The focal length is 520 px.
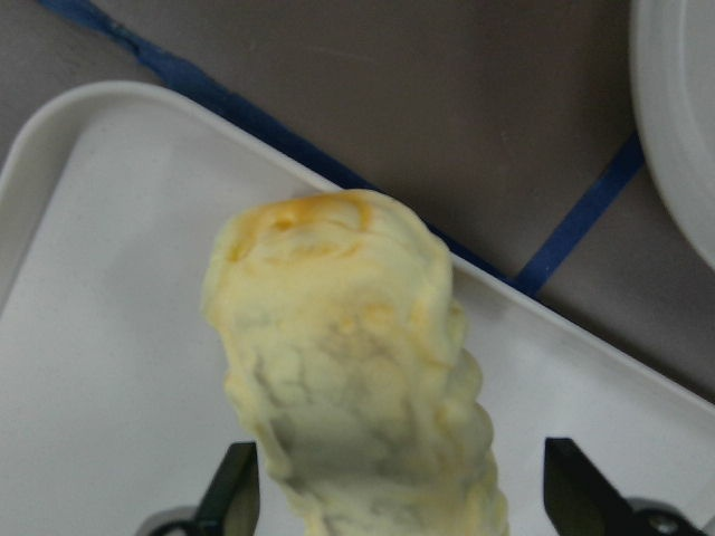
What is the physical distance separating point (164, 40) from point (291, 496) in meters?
0.135

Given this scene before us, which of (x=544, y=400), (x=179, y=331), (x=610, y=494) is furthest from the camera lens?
(x=544, y=400)

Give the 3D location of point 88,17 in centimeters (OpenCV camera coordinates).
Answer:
(-7.4, -6.7, 13.8)

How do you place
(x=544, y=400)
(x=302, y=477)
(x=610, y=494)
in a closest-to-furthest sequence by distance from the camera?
1. (x=610, y=494)
2. (x=302, y=477)
3. (x=544, y=400)

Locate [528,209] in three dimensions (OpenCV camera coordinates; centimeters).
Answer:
(5.3, -1.8, 16.8)

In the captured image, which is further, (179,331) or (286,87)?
(179,331)

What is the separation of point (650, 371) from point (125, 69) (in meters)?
0.194

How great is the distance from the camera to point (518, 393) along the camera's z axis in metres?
0.187

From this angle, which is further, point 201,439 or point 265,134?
point 201,439

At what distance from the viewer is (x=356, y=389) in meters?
0.129

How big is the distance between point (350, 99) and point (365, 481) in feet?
0.356

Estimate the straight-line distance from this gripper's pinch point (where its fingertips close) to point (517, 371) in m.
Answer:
0.055

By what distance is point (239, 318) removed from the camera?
0.130 meters

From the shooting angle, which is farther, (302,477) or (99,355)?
(99,355)

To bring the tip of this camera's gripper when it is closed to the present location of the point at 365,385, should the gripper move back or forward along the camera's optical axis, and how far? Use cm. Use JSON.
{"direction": "back", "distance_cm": 3.2}

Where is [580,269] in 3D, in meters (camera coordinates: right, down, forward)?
(0.074, 0.002, 0.176)

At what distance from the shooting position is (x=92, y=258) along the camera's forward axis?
0.520 ft

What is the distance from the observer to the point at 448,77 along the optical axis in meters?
0.152

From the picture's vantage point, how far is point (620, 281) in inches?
7.03

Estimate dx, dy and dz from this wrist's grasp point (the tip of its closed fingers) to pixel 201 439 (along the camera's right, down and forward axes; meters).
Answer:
(-0.069, 0.002, 0.024)

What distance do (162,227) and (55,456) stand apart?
0.095 m

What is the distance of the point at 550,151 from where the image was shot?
0.162 meters

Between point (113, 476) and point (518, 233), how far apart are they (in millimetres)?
167

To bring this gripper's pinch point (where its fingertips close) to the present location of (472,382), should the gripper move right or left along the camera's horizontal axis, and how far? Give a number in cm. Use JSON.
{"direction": "right", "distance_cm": 1.8}

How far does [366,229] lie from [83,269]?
9.6cm

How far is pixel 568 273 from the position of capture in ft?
0.577

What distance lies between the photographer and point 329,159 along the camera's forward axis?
0.514 feet
